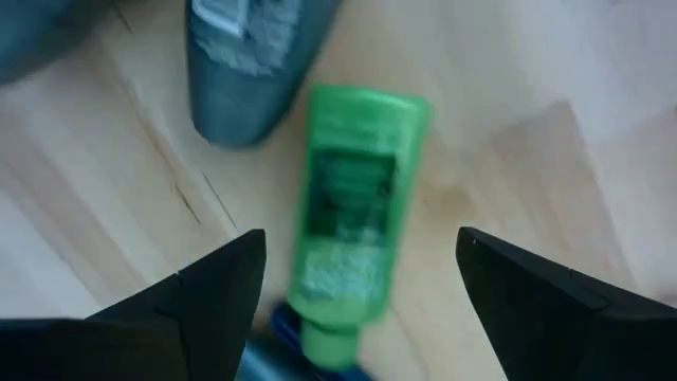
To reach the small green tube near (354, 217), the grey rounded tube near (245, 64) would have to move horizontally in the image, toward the right.
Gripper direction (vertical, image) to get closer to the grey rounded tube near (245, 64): up.
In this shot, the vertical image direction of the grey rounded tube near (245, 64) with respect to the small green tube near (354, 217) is up.
